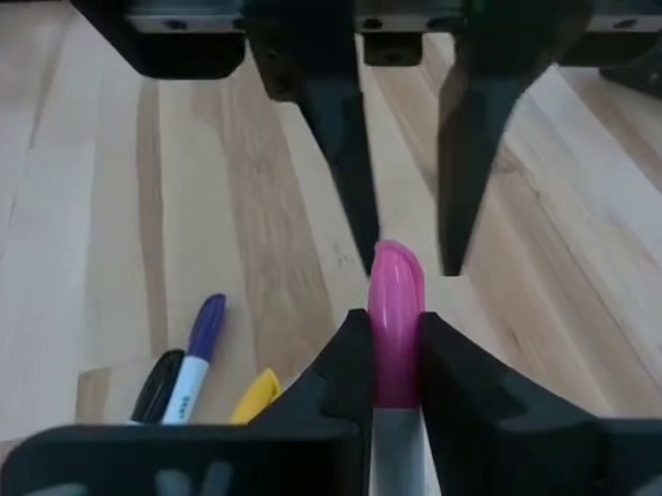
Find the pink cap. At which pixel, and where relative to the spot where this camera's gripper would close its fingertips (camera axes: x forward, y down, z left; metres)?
(393,281), offset (-0.005, -0.011, 0.001)

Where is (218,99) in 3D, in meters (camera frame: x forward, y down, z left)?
(0.357, -0.117, 0.088)

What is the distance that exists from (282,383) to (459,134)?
0.525ft

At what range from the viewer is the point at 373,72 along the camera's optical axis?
0.389 metres

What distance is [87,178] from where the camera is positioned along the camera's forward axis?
30.4cm

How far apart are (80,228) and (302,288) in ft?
0.468

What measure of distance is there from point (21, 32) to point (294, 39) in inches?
15.88

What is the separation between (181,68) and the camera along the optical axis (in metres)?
0.162

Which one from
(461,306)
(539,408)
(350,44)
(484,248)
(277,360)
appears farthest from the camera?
(484,248)

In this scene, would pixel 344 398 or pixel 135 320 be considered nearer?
pixel 344 398

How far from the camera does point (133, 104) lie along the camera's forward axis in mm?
350

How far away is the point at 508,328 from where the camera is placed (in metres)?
0.254

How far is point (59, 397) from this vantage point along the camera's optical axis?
0.728 ft

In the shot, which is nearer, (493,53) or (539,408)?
(539,408)

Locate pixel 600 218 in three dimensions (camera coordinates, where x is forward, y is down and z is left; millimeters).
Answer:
(306, -21, -190)

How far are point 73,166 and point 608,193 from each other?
0.379 metres

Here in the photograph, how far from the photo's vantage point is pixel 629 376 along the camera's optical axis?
240mm

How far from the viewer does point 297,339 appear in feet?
0.803
